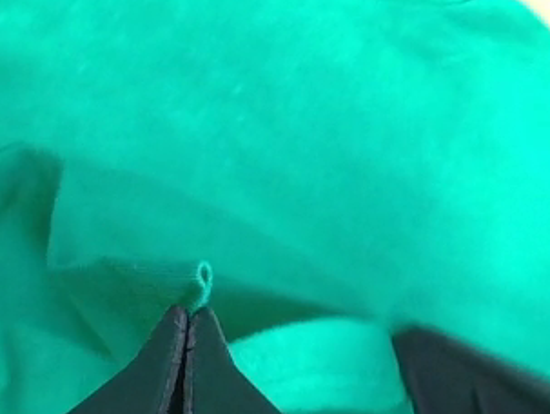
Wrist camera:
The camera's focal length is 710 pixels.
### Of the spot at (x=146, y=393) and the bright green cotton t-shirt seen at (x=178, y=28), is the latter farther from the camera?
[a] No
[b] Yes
[b] Yes

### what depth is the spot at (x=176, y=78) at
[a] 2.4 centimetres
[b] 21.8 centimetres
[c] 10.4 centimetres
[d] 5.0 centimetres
[b] 21.8 centimetres

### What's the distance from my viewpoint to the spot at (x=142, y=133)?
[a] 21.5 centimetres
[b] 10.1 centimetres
[a] 21.5 centimetres

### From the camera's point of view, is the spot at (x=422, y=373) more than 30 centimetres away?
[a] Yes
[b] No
[b] No

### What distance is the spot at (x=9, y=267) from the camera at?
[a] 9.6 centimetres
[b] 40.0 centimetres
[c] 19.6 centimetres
[c] 19.6 centimetres

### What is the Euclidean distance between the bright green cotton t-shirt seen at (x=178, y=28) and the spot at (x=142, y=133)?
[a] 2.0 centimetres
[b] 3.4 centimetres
[b] 3.4 centimetres

